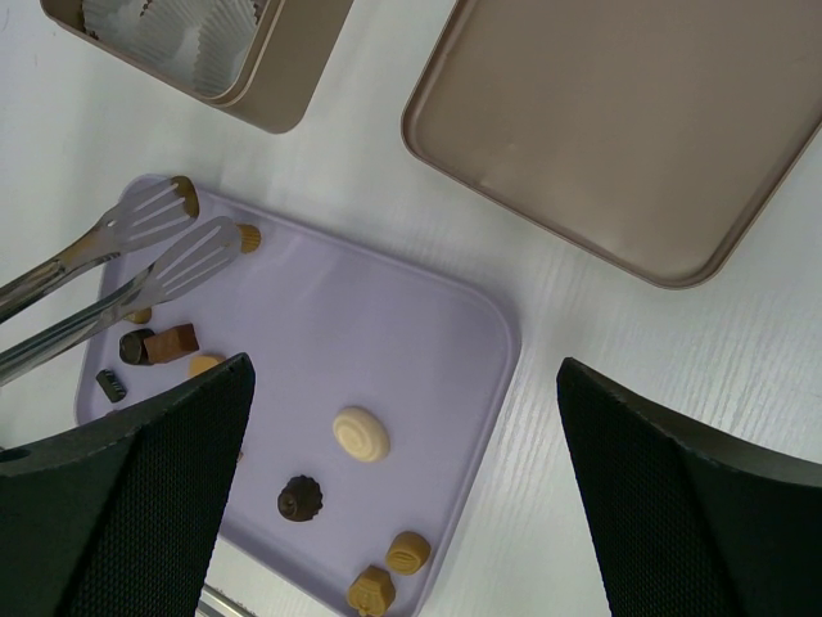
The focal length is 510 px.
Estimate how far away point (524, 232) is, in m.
0.274
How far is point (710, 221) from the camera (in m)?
0.242
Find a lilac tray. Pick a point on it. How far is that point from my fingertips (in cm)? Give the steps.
Where the fingertips would meet: pixel (403, 368), depth ≈ 14.9 cm
Lilac tray: pixel (341, 324), depth ≈ 31.4 cm
Forward = object depth − fingertip depth = 31.4 − 14.9 = 16.5 cm
Right of the fingertips ≈ -4.2 cm
Down from the fingertips ≈ -0.7 cm
Straight-line distance = √(forward² + right² + down²) = √(16.5² + (-4.2)² + (-0.7)²) = 17.0 cm
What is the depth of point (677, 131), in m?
0.246
